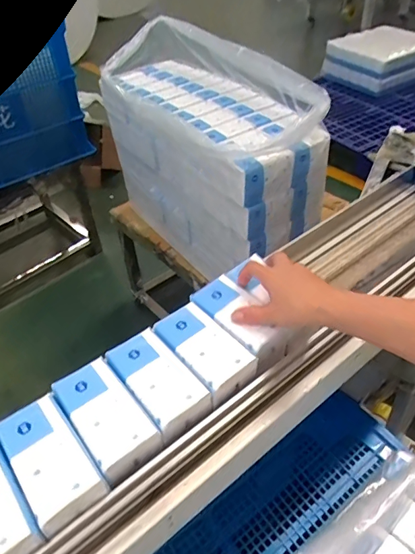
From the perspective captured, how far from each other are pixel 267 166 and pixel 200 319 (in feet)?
1.48

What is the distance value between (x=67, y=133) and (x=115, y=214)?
1.517 ft

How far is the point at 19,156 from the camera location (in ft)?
5.43

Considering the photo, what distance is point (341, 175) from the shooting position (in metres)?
2.69

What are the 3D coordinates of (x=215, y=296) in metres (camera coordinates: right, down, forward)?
(0.011, 0.026, 0.570)

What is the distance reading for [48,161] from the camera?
5.673 feet

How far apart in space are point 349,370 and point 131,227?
100.6cm

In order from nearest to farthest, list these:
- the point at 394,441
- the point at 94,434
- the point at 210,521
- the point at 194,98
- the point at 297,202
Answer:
the point at 94,434
the point at 210,521
the point at 394,441
the point at 297,202
the point at 194,98

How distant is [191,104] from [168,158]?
0.14m

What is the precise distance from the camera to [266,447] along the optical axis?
610mm

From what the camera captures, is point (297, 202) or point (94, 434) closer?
point (94, 434)

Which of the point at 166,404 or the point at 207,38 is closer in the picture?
the point at 166,404

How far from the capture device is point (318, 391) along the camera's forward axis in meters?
0.64

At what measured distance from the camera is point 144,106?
3.293ft

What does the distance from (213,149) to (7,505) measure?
698 mm

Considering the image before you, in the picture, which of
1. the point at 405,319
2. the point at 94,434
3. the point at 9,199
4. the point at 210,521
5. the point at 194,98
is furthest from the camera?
the point at 9,199

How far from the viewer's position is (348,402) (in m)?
0.93

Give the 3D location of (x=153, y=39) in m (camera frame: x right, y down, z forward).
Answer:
(-0.158, -0.693, 1.272)

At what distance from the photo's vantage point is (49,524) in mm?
388

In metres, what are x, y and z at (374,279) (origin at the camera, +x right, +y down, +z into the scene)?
(0.268, 0.004, 0.700)

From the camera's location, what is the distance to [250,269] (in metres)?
0.54

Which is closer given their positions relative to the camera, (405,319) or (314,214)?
(405,319)

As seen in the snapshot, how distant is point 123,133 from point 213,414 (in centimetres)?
97.6
